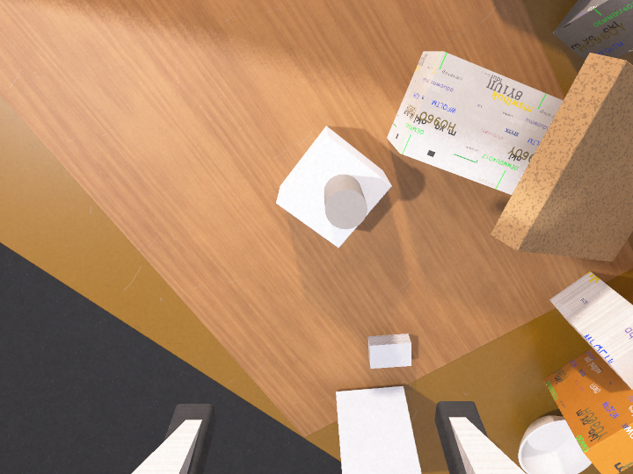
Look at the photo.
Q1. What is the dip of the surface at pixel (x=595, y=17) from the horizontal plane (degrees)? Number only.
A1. 63

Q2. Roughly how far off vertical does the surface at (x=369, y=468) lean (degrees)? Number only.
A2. 17

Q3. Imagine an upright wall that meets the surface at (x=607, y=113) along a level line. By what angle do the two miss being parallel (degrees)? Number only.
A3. 59

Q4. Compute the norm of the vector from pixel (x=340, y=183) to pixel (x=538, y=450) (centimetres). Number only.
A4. 39

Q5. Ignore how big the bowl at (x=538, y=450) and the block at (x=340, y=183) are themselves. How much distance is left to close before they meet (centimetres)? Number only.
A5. 28

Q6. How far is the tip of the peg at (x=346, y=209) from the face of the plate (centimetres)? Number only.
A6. 4

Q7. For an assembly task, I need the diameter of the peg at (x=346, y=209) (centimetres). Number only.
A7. 3

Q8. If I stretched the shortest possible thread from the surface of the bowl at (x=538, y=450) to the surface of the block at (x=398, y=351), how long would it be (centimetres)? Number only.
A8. 14

